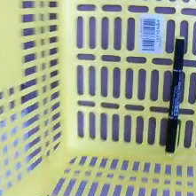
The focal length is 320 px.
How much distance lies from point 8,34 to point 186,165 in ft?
0.769

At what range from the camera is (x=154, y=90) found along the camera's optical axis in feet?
1.131

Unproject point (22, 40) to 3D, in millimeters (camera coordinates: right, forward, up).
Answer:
(-66, 274, 51)

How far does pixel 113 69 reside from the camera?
1.145ft

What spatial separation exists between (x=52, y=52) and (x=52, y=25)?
0.092 ft

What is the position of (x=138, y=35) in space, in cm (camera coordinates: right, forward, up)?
(4.2, 33.0, 6.5)

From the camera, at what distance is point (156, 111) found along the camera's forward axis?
350 millimetres

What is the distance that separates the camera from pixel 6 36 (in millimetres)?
253

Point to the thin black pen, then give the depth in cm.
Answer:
[174, 95], 32.8 cm

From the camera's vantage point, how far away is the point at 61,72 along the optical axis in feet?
1.159

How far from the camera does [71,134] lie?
0.383m

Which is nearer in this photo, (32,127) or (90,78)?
(32,127)

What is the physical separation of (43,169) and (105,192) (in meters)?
0.072

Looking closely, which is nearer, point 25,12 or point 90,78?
point 25,12

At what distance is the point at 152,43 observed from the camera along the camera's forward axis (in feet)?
1.076

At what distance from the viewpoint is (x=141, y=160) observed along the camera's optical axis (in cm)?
35.9

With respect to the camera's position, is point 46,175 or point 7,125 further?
point 46,175

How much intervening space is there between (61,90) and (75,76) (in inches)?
0.87
